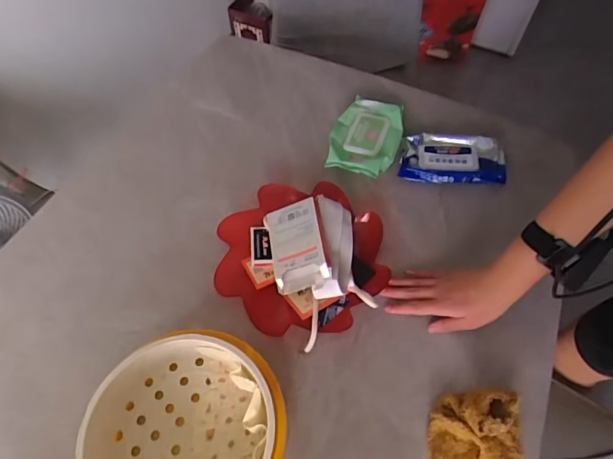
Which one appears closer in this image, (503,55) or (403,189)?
(403,189)

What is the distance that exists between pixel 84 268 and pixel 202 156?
26.2 centimetres

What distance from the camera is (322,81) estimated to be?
2.711 ft

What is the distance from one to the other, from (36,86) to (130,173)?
76.9 cm

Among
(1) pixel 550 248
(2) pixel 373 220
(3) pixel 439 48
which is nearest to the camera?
(1) pixel 550 248

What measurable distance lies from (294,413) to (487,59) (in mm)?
1698

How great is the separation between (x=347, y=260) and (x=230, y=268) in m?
0.167

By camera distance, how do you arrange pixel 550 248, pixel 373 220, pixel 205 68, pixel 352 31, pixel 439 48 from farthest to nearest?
pixel 439 48 > pixel 352 31 > pixel 205 68 > pixel 373 220 > pixel 550 248

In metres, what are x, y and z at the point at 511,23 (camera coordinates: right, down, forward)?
(0.789, -0.792, 1.639)

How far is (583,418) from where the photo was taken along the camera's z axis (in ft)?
2.563

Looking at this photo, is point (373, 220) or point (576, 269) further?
point (373, 220)

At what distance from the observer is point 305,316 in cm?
56.2

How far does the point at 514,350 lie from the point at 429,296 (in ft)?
0.457

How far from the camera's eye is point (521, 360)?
0.573 metres

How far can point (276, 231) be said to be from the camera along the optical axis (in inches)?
23.62

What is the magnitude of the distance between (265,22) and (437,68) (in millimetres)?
701

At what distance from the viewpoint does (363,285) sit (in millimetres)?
590

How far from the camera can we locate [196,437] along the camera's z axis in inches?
20.11

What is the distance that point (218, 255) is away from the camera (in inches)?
25.37

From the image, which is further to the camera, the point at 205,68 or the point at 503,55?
the point at 503,55

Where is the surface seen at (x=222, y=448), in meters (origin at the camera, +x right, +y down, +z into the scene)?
(-0.098, 0.258, 0.501)

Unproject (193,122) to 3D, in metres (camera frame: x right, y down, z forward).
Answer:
(-0.203, -0.193, 0.768)

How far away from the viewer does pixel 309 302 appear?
57.4 cm
